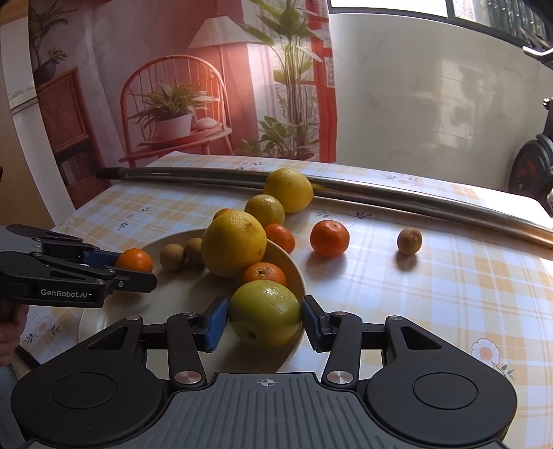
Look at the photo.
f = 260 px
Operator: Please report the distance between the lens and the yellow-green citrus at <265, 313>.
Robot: 127 mm.
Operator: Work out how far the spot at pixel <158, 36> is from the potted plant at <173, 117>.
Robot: 343 mm.
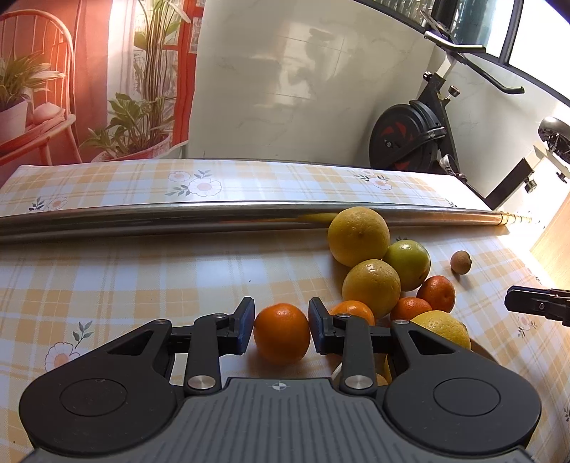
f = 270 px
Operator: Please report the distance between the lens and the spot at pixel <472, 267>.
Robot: 287 mm.
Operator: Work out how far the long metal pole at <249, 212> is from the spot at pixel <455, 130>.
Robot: 1378 mm.
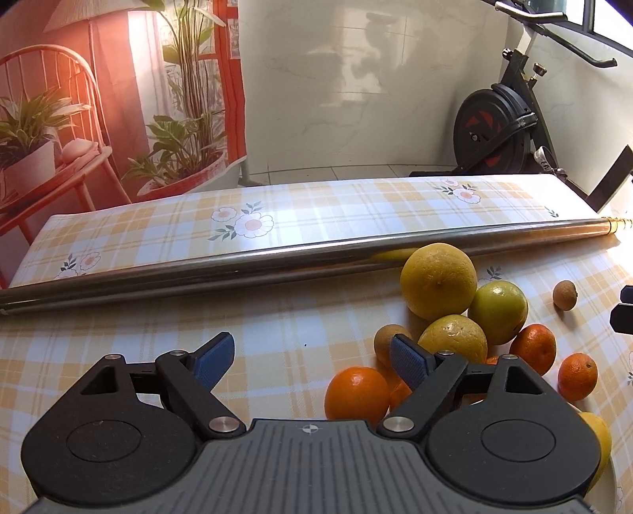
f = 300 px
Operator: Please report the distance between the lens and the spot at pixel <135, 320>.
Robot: 199 mm.
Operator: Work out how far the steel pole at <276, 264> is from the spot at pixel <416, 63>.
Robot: 1331 mm.
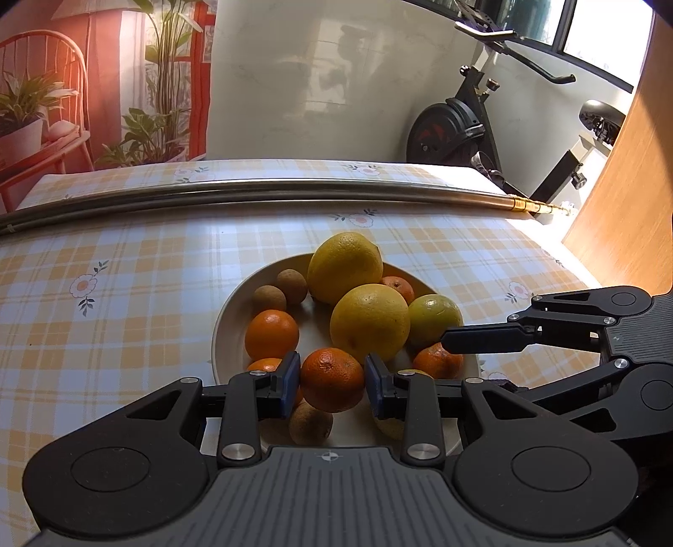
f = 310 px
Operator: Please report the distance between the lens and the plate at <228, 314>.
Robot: 216 mm.
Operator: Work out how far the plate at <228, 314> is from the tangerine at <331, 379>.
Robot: 108 mm.
